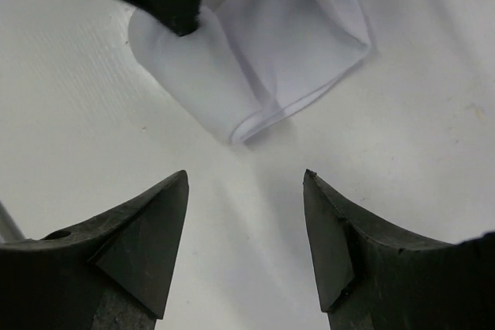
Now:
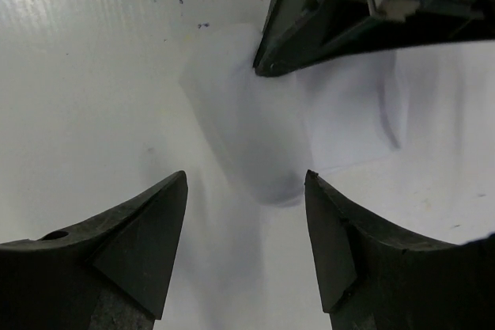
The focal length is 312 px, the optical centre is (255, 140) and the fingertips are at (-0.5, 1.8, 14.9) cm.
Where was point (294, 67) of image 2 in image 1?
[196, 14]
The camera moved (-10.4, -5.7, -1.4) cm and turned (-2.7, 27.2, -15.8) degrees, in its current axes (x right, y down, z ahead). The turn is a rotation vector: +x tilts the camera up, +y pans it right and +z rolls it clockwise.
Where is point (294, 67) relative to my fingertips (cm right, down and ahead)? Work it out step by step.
Same point in image 1: (196, 14)
Lens distortion: small
With the camera's turn undone = (196, 14) rotated by (2.7, -27.2, 15.8) degrees = (64, -70)
Parallax in x = 64 - 294 = -230 px
Pixels from centre = 64 - 255 = -191 px
Depth = (focal length * move right - pixels from centre * move ahead) / parallax = (312 * (-10.4) - (-191) * (-1.4)) / (-230) = (-3244.8 - 267.4) / (-230) = -3512.2 / (-230) = 15.3 cm
Right of the camera = (x - centre x) * depth / focal length = (294 - 255) * 15.3 / 312 = 1.9 cm
Down from the camera = (y - centre y) * depth / focal length = (67 - 140) * 15.3 / 312 = -3.6 cm
Offset = (right, down, depth) - fingertips = (1.9, -3.6, 15.3) - (-0.5, 1.8, 14.9) = (2.4, -5.4, 0.4) cm
Would closing now pinch that exact spot? no
